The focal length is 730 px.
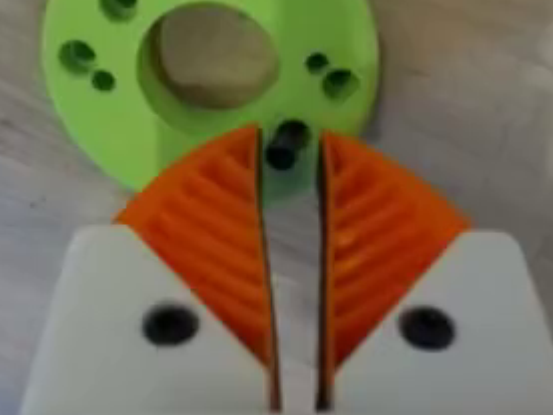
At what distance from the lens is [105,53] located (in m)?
0.188

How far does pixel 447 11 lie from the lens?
0.199 m

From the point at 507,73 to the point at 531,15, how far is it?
18 mm

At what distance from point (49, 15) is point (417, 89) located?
104 mm

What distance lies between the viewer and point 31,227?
241 mm

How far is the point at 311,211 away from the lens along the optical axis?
9.16 inches

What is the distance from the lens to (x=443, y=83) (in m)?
0.210

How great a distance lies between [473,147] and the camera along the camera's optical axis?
0.724 feet

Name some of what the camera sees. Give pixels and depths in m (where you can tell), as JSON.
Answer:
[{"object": "green ring", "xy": [211, 53]}, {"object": "small dark screw", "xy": [285, 153], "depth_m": 0.212}]

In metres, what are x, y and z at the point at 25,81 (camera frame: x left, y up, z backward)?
(0.074, 0.037, -0.215)

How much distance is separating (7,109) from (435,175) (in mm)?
132

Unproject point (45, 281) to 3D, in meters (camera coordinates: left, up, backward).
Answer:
(0.079, -0.025, -0.253)

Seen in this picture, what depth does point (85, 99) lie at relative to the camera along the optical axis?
19.6cm

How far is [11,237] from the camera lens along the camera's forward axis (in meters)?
0.244

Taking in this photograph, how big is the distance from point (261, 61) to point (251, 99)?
0.012 meters

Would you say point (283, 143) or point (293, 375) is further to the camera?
point (293, 375)
